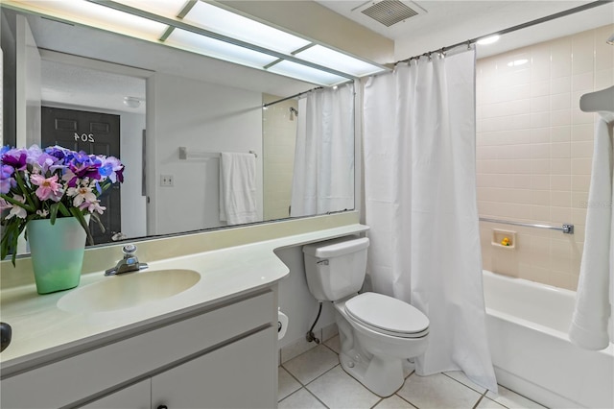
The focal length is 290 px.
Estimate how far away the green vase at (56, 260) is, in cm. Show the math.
Opposite edges: (56, 218), (56, 292)
True size ≈ 24.9 cm
Apparent size = 292 - 218 = 74 px
Distance from the camera = focal length · true size / apparent size = 290 · 24.9 / 74 = 97.6 cm
